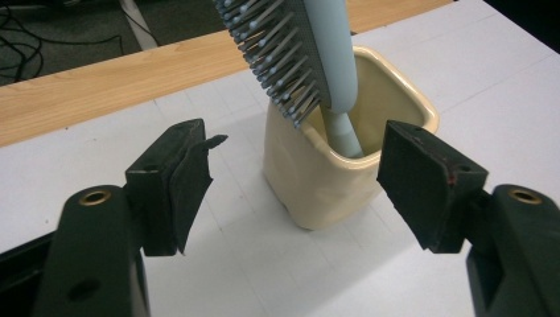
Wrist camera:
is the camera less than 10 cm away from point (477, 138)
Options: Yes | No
No
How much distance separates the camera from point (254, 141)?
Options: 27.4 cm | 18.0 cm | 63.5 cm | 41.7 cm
27.4 cm
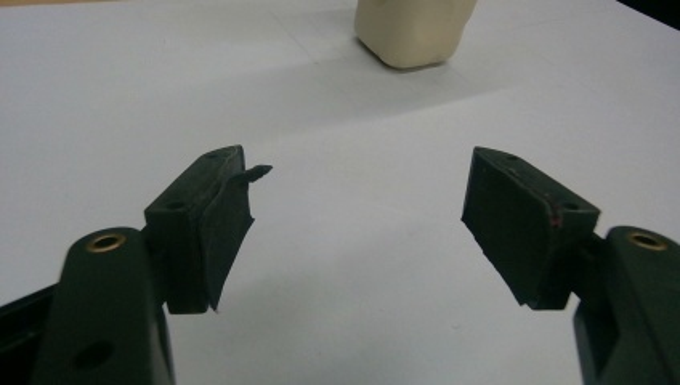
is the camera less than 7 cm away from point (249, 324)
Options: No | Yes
No
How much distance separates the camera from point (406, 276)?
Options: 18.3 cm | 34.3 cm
18.3 cm
